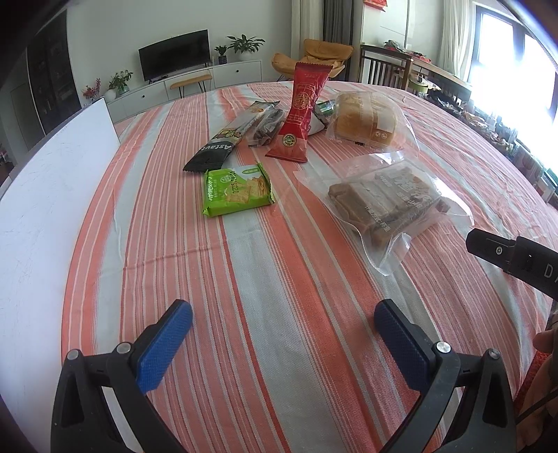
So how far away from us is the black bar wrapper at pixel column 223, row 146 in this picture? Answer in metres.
Depth: 0.198 metres.

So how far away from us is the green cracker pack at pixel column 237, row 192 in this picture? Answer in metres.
Depth: 0.159 metres.

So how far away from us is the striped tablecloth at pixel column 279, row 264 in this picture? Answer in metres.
Depth: 0.133 metres.

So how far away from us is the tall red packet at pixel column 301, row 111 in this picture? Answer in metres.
Depth: 0.188 metres.

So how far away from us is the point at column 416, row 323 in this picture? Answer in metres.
Depth: 0.105 metres.

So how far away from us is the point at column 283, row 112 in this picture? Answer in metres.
Depth: 0.264 metres.

